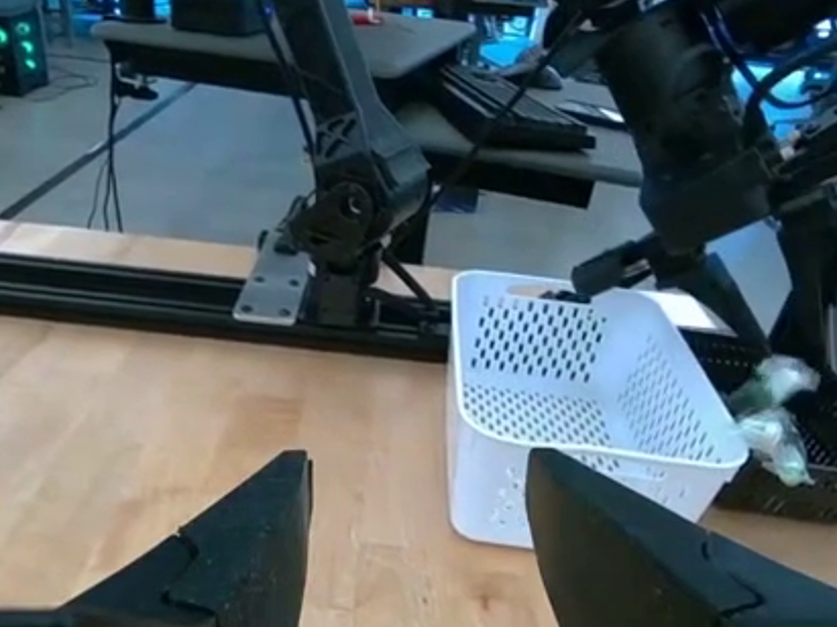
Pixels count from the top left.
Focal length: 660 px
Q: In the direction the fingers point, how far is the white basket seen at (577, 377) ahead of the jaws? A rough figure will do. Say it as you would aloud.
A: three hundred seventy-two millimetres
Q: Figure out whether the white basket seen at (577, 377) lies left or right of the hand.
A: right
